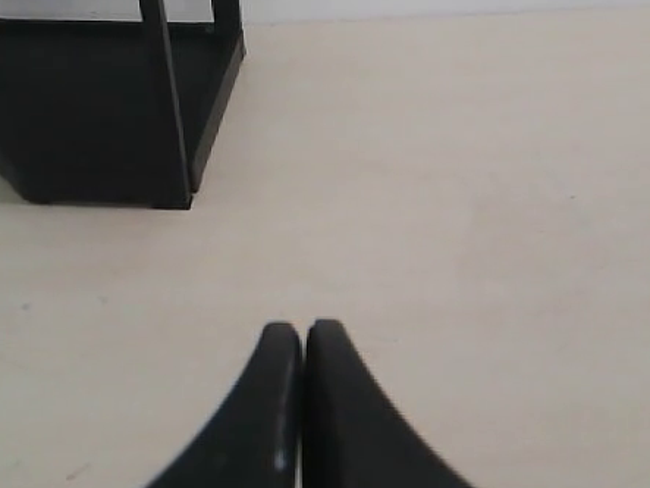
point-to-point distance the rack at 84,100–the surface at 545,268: 0.347 meters
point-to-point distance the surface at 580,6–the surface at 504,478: 0.505 meters
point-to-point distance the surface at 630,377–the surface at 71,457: 0.253 meters
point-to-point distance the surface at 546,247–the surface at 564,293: 0.036 meters
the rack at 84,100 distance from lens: 0.531 meters
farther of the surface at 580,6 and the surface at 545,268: the surface at 580,6
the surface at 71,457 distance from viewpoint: 0.317 meters
